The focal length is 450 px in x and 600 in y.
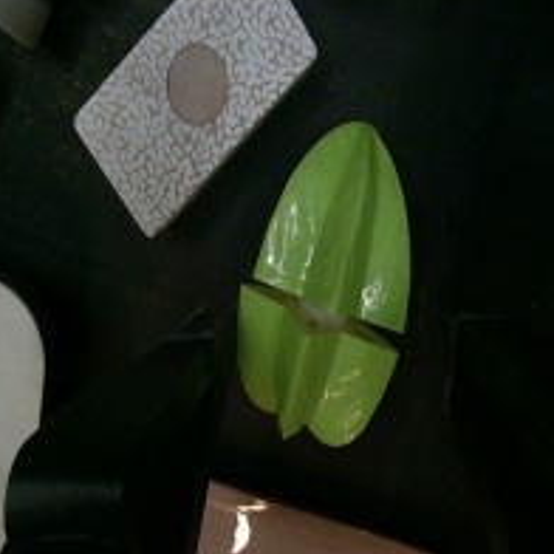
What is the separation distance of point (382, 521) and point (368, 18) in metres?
0.16

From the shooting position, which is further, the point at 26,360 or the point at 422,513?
the point at 422,513

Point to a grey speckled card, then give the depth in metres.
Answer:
(204, 80), 0.152 metres

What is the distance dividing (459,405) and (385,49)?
10.4 centimetres

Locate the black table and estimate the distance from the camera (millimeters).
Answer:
(507,100), 167 millimeters

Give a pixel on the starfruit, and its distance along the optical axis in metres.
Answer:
(329,281), 0.141 metres

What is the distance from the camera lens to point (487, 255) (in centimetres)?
17.5

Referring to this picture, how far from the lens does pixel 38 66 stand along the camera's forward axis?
0.18m

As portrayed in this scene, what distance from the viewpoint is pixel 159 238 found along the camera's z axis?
183mm

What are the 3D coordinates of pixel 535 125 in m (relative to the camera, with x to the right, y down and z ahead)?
(0.102, -0.045, 0.167)

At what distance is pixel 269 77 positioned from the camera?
150 millimetres

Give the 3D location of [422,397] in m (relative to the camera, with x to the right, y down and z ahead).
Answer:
(0.062, 0.038, 0.186)

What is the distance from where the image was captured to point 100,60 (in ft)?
0.57

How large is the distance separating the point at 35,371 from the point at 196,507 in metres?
0.08

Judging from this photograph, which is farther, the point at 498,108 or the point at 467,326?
the point at 498,108

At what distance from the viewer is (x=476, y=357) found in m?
0.11

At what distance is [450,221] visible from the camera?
0.573 feet

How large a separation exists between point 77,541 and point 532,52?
0.19 metres

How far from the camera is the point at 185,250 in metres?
0.18

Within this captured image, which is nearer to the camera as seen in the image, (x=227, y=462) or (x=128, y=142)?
(x=128, y=142)
